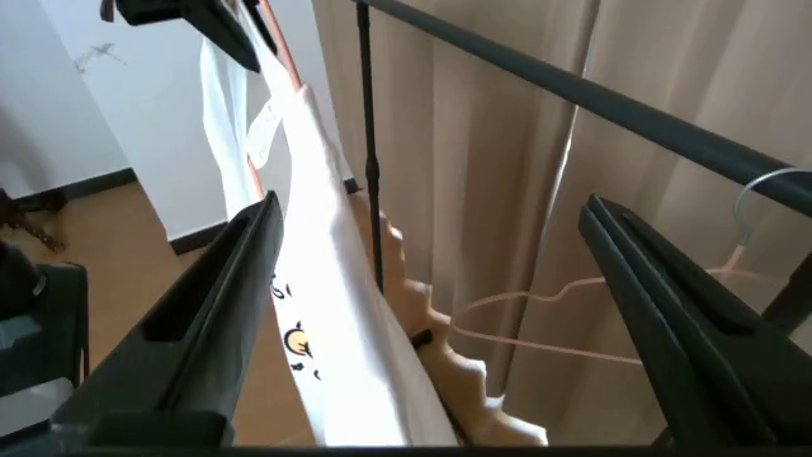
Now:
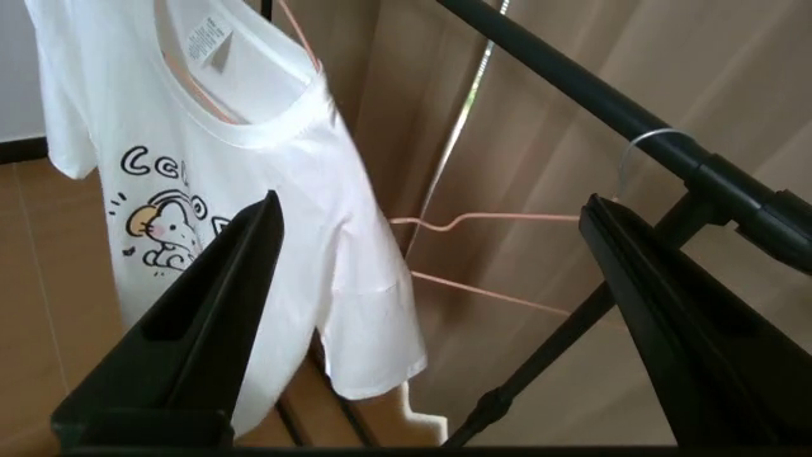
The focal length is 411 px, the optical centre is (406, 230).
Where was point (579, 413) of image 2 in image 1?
out of view
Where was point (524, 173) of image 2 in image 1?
hidden
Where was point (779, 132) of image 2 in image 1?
out of view
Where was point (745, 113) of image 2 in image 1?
out of view
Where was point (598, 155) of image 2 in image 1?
[725, 182]
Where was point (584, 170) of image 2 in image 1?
[711, 200]
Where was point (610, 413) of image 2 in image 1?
out of view
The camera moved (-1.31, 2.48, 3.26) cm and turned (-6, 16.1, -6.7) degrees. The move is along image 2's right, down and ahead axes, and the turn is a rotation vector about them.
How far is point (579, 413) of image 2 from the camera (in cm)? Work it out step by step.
Match in image 1: out of view, so can't triangulate
Estimated depth ≈ 79.3 cm
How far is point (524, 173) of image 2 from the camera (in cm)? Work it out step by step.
Match in image 1: hidden, so can't triangulate
Estimated depth ≈ 70.8 cm
